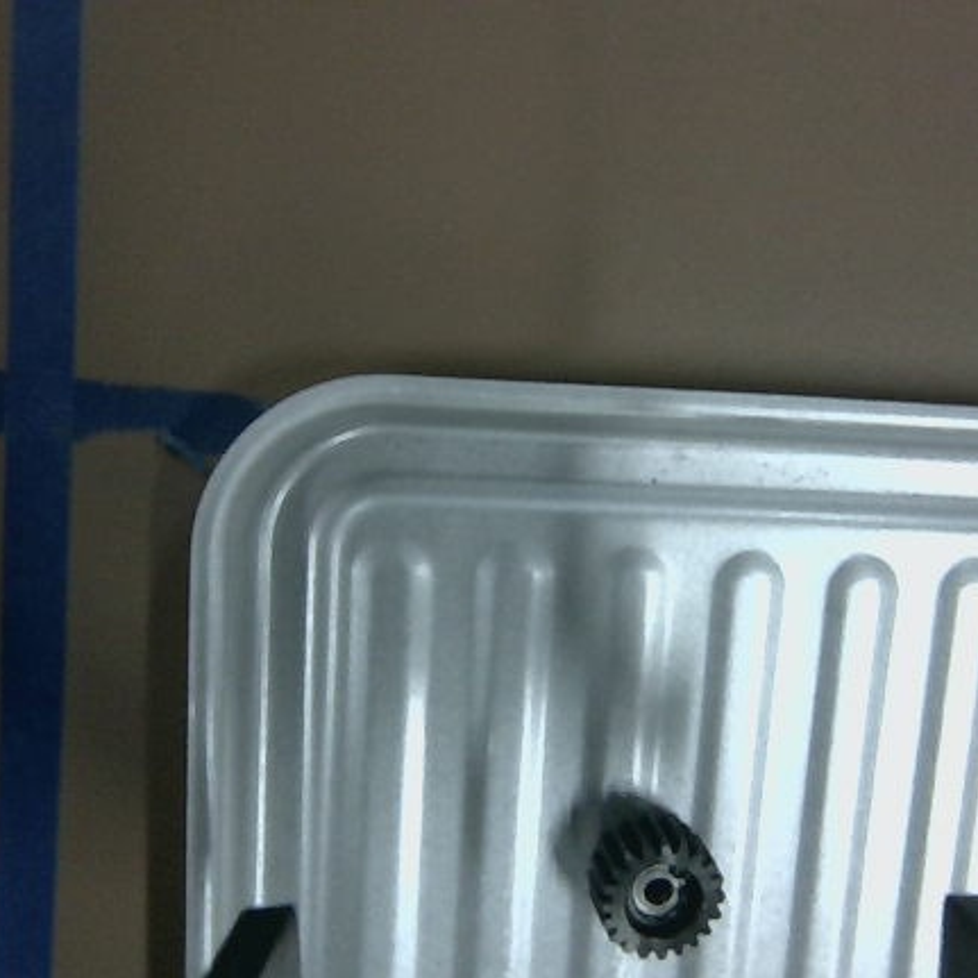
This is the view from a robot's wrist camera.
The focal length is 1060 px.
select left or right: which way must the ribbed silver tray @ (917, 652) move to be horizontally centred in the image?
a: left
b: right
a

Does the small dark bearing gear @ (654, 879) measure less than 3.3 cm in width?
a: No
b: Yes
b

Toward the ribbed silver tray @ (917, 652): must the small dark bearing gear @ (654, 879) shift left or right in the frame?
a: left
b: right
b

